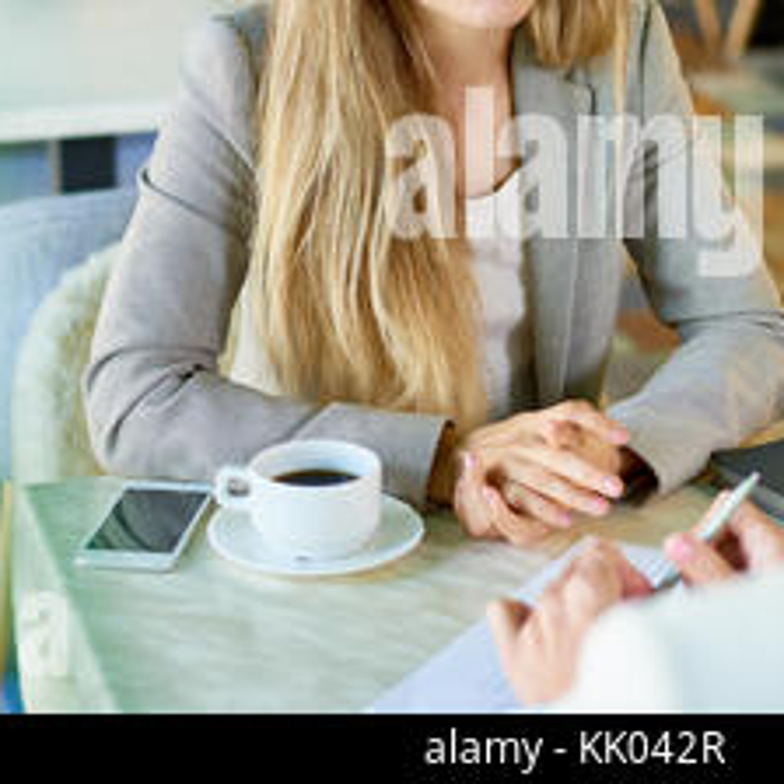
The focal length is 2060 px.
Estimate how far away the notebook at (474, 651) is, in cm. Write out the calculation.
Opposite edges: (366, 710), (663, 558)
Real span across the line of sight: about 18.4 cm
Apparent span = sqrt((663 - 366)^2 + (710 - 558)^2) = 334 px
Distance = focal length * real span / apparent span = 2060 * 18.4 / 334 = 113.5 cm
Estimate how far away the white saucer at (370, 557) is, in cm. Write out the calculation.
Opposite edges: (208, 545), (425, 531)
Real span across the line of sight: about 13.7 cm
Apparent span = sqrt((425 - 208)^2 + (545 - 531)^2) = 217 px
Distance = focal length * real span / apparent span = 2060 * 13.7 / 217 = 130.1 cm
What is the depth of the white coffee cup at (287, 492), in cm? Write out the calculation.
Opposite edges: (212, 493), (382, 493)
Real span across the line of sight: about 10.6 cm
Apparent span = 382 - 212 = 170 px
Distance = focal length * real span / apparent span = 2060 * 10.6 / 170 = 128.4 cm
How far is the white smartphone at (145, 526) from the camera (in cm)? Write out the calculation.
Opposite edges: (77, 562), (213, 497)
Real span across the line of sight: about 9.7 cm
Apparent span = sqrt((213 - 77)^2 + (562 - 497)^2) = 151 px
Distance = focal length * real span / apparent span = 2060 * 9.7 / 151 = 132.3 cm
